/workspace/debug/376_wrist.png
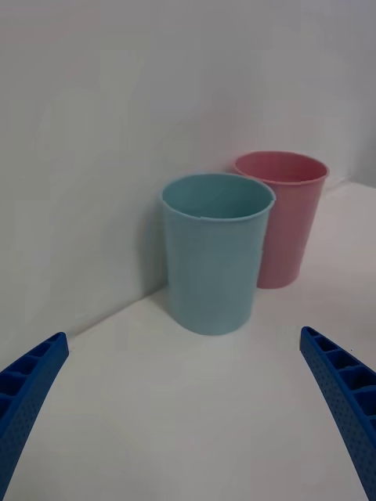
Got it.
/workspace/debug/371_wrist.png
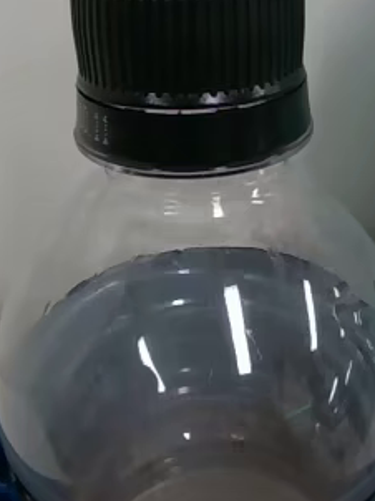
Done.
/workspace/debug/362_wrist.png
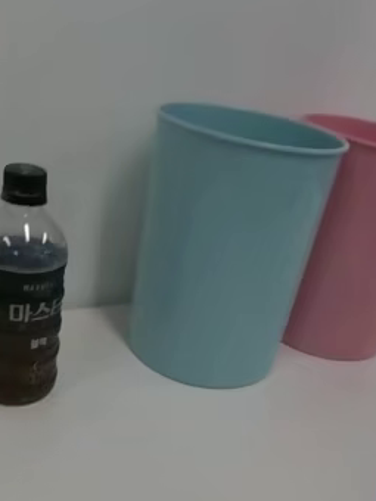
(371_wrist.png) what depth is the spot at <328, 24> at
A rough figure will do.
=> 24 cm.
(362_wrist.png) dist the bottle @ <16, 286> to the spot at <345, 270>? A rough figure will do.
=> 32 cm.
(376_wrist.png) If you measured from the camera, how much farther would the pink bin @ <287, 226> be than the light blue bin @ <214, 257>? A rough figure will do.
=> 10 cm.
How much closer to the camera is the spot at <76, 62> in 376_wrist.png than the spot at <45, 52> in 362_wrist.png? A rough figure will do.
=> 16 cm.
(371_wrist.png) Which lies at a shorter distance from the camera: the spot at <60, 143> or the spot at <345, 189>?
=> The spot at <60, 143>.
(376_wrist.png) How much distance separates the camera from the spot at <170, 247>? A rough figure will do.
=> 46 cm.
